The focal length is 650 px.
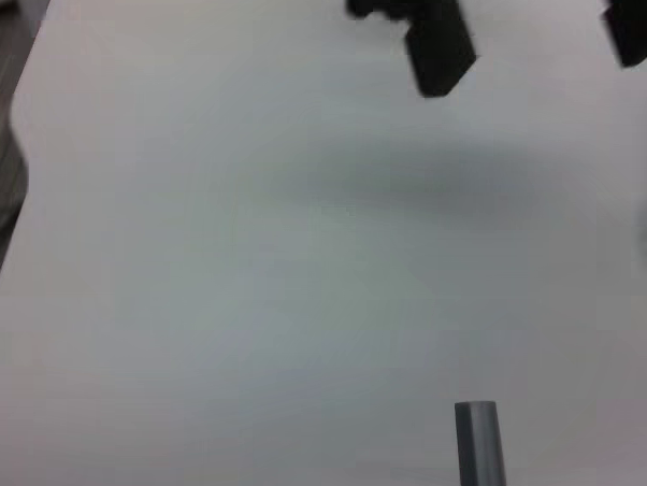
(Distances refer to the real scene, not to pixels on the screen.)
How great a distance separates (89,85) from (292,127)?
0.361 feet

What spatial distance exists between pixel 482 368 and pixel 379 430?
0.170 ft

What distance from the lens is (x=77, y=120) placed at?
335mm

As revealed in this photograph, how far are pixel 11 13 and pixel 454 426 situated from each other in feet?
4.91

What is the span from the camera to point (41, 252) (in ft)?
0.97

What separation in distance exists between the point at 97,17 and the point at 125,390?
0.724 ft

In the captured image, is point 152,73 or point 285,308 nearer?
point 285,308

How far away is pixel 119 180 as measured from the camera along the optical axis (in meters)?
0.32

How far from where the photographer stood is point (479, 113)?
34.6 centimetres

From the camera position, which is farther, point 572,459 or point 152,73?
point 152,73

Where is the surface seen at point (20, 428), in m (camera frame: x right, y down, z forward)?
(-0.118, 0.072, 0.256)

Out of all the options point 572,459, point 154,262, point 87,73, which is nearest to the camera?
point 572,459

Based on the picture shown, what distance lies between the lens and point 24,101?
340mm

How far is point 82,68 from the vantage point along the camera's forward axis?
1.157 ft

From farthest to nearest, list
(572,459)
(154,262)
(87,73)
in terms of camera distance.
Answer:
(87,73), (154,262), (572,459)

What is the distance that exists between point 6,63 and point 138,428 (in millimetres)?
1332

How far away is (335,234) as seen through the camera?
306mm

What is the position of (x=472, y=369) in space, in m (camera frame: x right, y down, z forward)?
(0.063, 0.053, 0.275)

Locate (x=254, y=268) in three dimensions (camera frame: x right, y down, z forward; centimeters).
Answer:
(-3.1, 1.1, 29.5)

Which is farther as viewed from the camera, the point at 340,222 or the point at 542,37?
the point at 542,37

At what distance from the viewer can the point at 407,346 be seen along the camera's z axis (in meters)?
0.28

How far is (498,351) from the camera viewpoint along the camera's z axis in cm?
27.9

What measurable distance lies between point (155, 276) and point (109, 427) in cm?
6.7
